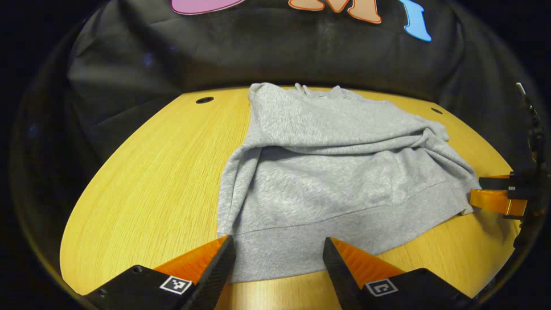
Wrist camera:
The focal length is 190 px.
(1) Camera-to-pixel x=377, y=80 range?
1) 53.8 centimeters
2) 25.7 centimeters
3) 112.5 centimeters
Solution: 1
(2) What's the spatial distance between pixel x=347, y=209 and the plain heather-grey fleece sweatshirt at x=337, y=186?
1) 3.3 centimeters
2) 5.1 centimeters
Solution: 1
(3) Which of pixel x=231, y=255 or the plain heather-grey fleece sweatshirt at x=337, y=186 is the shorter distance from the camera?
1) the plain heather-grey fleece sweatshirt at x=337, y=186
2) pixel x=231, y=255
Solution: 2
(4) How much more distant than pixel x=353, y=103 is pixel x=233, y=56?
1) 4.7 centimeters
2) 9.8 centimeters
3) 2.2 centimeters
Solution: 2
